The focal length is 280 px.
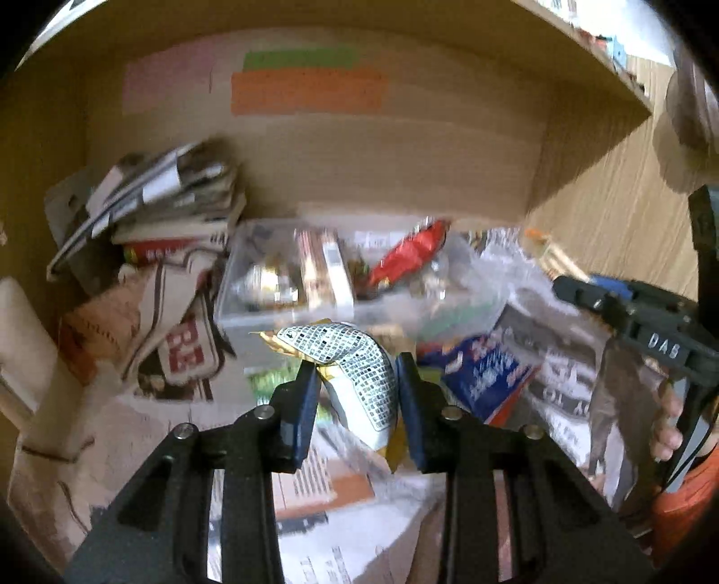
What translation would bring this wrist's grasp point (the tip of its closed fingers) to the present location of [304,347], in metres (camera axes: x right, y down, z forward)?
(-0.027, -0.007, 0.001)

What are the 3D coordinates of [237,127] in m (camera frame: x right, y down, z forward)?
(-0.160, -0.215, 0.291)

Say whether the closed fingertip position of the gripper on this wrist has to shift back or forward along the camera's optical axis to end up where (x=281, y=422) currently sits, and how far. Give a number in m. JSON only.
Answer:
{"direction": "back", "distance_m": 0.055}

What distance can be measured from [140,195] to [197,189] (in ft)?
0.224

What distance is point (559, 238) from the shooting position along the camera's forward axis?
38.6 cm

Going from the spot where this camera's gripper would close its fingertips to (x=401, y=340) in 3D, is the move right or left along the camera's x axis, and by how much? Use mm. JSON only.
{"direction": "right", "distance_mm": 32}

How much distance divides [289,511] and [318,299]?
0.166m

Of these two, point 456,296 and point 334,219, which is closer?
point 456,296

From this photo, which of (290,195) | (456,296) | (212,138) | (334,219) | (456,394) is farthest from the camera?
(334,219)

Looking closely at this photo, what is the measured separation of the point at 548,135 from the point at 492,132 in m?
0.131

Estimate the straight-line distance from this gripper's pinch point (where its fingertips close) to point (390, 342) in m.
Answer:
0.076

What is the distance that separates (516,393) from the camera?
18.5cm

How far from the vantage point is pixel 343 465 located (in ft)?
0.550

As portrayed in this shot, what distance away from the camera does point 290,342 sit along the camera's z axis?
0.135 m

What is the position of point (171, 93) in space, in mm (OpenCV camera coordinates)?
(-247, -260, 228)

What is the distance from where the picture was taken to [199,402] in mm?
191

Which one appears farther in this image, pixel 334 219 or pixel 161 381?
pixel 334 219

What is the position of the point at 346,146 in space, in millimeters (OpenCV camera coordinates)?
(-18, -199, 344)

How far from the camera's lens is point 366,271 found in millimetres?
301

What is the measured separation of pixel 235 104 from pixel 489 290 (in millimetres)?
376

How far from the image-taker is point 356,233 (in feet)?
1.400

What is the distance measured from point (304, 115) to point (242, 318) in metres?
0.277

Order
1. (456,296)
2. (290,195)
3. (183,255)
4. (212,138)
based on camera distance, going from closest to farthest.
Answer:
(456,296), (183,255), (212,138), (290,195)

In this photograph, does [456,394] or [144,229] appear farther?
[144,229]

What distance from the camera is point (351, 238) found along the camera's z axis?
0.424 metres

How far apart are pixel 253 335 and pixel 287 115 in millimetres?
281

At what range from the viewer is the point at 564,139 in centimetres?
32.2
